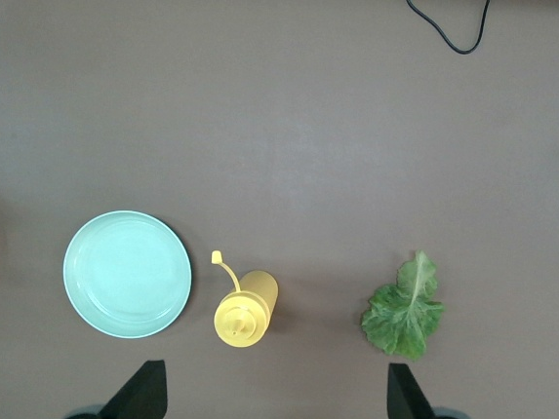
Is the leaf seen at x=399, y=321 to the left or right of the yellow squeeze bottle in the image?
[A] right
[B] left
A
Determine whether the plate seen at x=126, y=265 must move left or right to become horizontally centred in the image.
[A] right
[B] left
A
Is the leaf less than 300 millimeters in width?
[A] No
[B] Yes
B
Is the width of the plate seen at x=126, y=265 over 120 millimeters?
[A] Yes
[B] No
A
